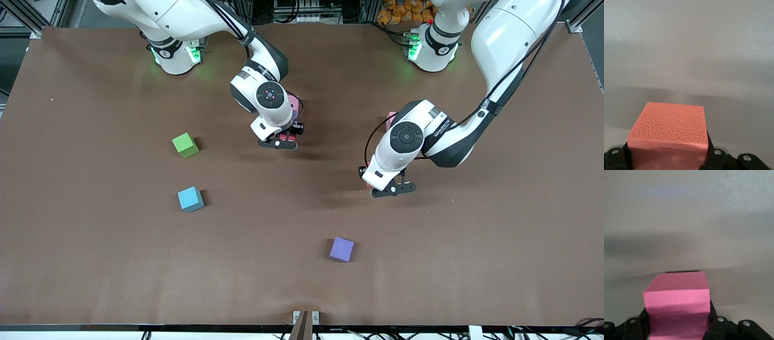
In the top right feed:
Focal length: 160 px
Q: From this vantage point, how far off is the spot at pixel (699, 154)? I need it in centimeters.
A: 11.5 cm
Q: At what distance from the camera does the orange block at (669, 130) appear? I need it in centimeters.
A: 12.3 cm
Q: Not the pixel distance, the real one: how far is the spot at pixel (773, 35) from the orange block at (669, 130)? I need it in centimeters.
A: 20.1 cm
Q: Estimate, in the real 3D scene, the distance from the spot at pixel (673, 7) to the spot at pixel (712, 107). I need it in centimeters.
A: 16.2 cm
